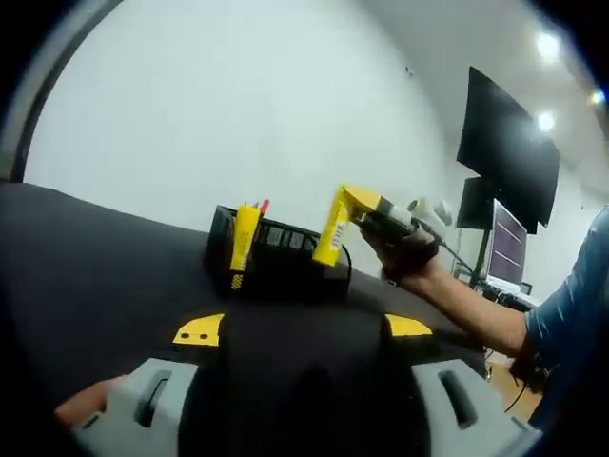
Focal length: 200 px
**Question:** Quick one: pixel (364, 64) nearer the lens than the yellow glue stick at (245, 238)?
**Answer:** nope

**Question:** Tell me the distance from the viewpoint to pixel (266, 59). Answer in meters.
**Answer:** 0.517

**Question:** Is pixel (339, 167) more distant from the camera than 1 meter?
**Answer:** nope

**Question:** quick check: pixel (237, 281) or pixel (141, 233) closer to cam?
**Answer:** pixel (237, 281)

**Question:** Would you say pixel (235, 296) is behind pixel (439, 108), depth-wise, from the camera's view?
**Answer:** nope

